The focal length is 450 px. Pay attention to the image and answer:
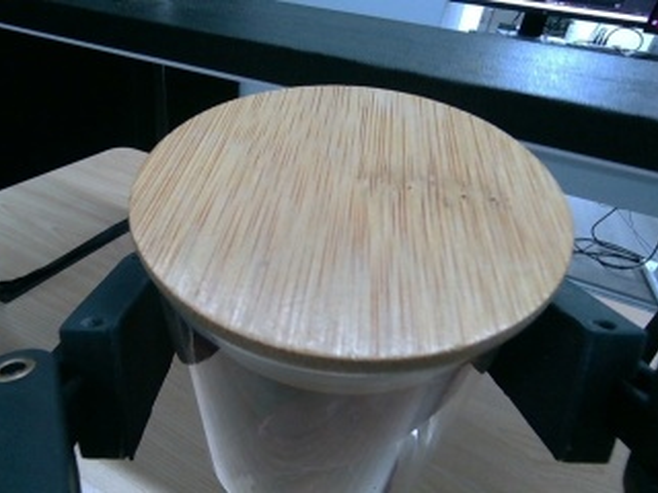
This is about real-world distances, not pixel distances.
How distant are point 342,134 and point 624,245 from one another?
234.4 cm

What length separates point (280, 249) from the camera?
6.1cm

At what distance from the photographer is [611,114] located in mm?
124

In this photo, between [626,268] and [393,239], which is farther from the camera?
[626,268]

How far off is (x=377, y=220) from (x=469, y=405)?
27.5 cm

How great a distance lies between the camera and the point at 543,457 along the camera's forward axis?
0.919 ft

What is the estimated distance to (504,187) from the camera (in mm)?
77

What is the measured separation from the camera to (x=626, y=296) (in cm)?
167.6

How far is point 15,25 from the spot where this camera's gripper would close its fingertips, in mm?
177

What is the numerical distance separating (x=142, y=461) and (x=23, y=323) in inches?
5.64

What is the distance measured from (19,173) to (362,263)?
1.029 meters

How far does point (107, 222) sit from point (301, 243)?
0.413 meters

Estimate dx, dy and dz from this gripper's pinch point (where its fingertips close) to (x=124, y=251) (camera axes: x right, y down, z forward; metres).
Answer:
(-0.179, -0.004, 0.268)

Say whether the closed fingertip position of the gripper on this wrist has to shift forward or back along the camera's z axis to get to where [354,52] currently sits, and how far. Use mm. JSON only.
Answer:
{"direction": "forward", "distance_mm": 42}

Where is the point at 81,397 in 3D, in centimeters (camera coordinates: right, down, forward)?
(-3.7, 2.3, 6.3)

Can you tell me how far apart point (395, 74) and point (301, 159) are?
0.252ft

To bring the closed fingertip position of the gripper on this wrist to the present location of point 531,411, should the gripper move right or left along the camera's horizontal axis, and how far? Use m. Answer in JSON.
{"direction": "right", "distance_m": 0.039}

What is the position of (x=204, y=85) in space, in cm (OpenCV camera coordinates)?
(-41.3, -53.6, 144.7)

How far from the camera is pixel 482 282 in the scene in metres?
0.062

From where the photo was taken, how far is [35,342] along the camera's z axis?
0.279 metres

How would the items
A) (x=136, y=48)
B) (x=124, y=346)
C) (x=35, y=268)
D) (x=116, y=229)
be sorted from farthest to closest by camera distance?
(x=116, y=229), (x=35, y=268), (x=136, y=48), (x=124, y=346)

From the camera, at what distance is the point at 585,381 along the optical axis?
0.073m

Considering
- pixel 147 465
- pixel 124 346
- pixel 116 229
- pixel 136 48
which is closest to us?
pixel 124 346

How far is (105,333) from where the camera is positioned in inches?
2.39

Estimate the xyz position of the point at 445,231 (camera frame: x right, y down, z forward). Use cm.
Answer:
(1.7, -0.2, 6.8)

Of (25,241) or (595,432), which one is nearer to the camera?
(595,432)

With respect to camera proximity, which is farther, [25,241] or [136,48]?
[25,241]
